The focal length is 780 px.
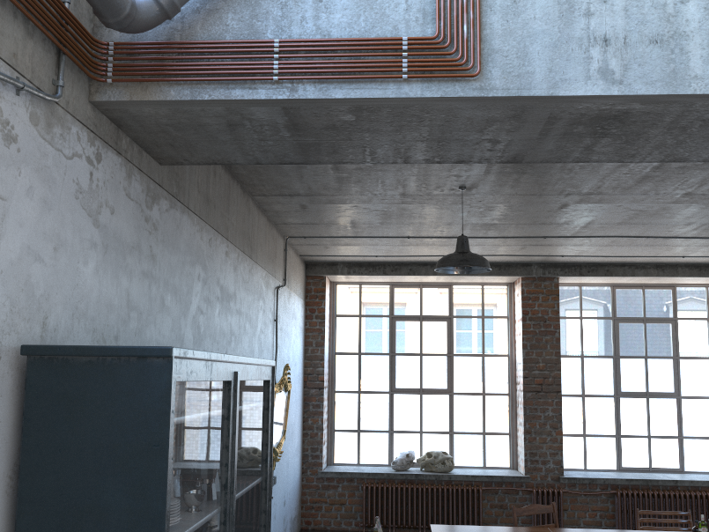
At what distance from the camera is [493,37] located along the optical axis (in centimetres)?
347

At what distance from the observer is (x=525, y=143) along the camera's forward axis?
411 centimetres

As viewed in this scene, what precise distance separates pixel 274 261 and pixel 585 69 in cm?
579

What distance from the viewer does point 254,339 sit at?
25.2ft

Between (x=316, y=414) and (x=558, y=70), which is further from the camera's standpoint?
(x=316, y=414)

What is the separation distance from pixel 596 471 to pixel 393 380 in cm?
335

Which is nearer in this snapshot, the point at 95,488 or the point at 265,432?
the point at 95,488

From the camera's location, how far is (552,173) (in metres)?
6.54

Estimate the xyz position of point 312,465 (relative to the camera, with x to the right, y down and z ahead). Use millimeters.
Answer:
(-620, 2920, 11429)

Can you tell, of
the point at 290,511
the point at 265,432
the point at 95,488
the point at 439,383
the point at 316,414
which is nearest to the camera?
the point at 95,488

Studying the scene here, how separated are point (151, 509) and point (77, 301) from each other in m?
1.10

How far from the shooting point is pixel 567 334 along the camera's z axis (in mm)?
12261

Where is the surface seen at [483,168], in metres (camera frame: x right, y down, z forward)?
(1.05, -0.80, 6.40)

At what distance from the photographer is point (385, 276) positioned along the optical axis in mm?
11724

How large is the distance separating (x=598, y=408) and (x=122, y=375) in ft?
34.4

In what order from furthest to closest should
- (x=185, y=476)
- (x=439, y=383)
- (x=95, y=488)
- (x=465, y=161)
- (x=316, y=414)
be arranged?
1. (x=439, y=383)
2. (x=316, y=414)
3. (x=465, y=161)
4. (x=185, y=476)
5. (x=95, y=488)

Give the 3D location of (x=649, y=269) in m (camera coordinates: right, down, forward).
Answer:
(4.30, 0.06, 11.46)

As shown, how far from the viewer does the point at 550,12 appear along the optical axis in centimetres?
347

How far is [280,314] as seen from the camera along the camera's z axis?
30.5ft

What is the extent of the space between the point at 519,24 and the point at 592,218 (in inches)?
205

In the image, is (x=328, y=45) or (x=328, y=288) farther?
(x=328, y=288)

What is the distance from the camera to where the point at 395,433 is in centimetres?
1219

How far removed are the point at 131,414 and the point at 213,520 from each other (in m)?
1.04
